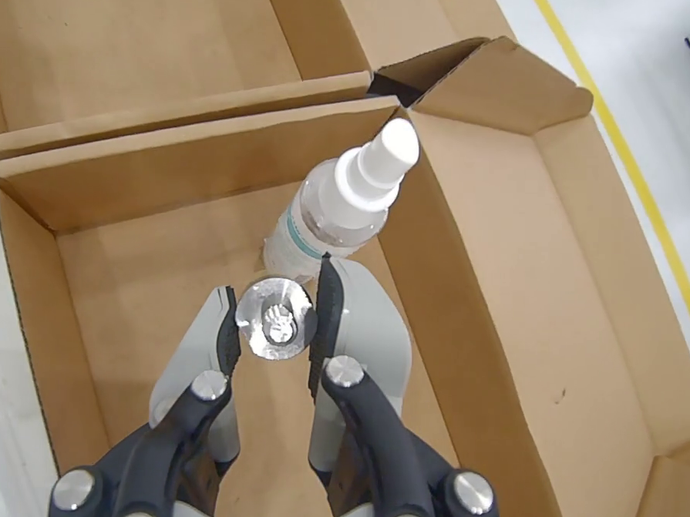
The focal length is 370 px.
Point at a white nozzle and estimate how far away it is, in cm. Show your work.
Position in the image: (382, 162)
Endpoints: (349, 201), (417, 136)
Apparent size = sqrt((417 - 349)^2 + (201 - 136)^2) = 94 px
Physical size: about 3.2 cm
Depth = focal length * physical size / apparent size = 370 * 3.2 / 94 = 12.6 cm
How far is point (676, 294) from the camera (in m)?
1.287
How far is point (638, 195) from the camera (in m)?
1.329
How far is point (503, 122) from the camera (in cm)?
27.9
